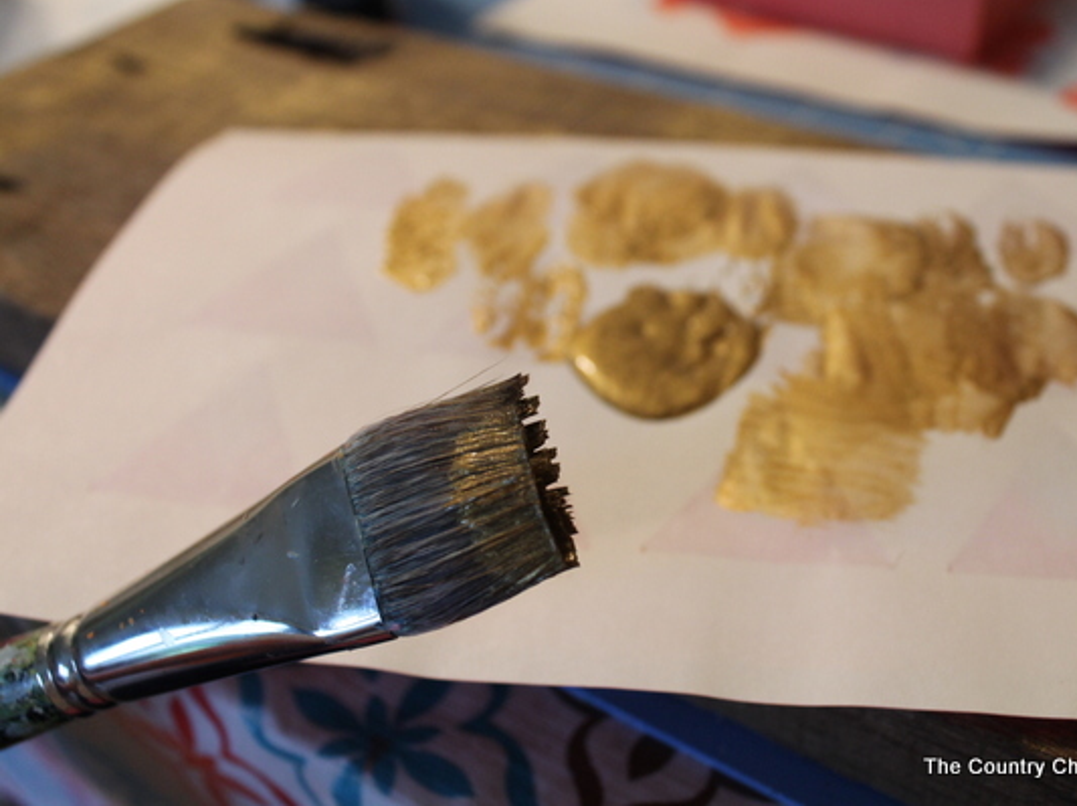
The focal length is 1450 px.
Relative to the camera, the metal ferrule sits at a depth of 160 mm.
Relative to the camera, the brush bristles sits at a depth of 155 mm.
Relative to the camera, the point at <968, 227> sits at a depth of 236 mm.
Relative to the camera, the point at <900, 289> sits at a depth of 226 mm.
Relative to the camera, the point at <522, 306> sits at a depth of 230 mm.
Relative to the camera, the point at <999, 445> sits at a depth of 202 mm.
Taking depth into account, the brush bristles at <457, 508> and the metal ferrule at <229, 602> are 28 mm apart.
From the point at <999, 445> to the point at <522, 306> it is 77 mm.
